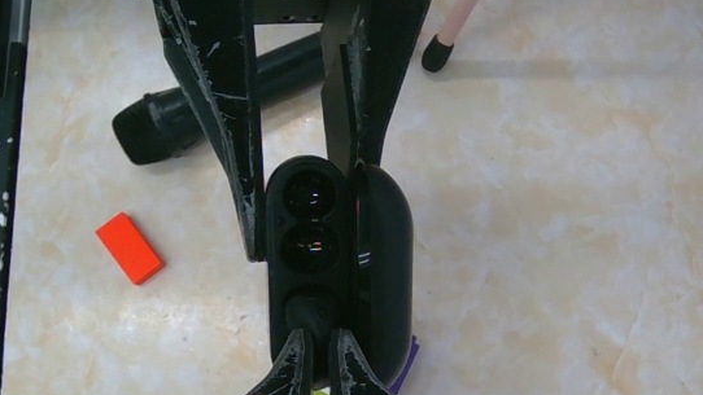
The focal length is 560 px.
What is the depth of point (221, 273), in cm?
42.1
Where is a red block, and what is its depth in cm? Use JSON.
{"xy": [131, 250], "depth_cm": 41.0}
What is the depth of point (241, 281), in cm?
42.0
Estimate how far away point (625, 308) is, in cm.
42.0
